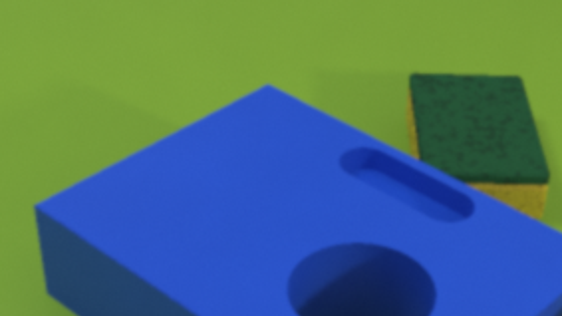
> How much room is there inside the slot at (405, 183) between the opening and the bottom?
1.1 centimetres
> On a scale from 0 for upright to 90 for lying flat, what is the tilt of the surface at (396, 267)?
0°
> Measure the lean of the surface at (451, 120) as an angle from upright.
90°
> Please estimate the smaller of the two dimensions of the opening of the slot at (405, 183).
2.2 centimetres
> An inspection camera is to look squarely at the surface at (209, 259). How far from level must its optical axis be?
90°
